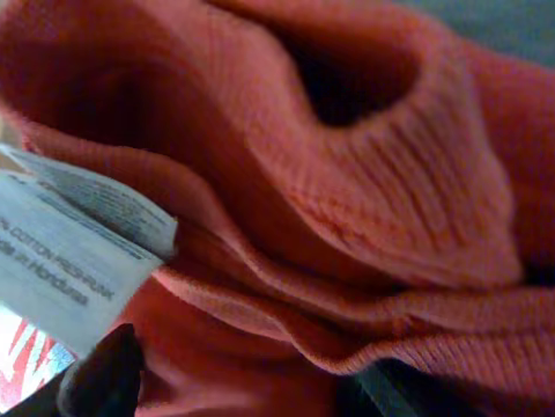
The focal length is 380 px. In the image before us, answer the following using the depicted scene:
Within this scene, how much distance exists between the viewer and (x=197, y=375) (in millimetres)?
90

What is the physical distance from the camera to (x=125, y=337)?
0.083 meters

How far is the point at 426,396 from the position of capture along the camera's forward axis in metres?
0.062

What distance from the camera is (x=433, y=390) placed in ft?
0.208

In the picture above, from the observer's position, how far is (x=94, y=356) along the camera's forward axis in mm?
70

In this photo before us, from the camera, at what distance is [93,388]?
65mm

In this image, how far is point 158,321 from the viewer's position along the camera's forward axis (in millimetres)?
92

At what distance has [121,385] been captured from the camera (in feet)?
0.259
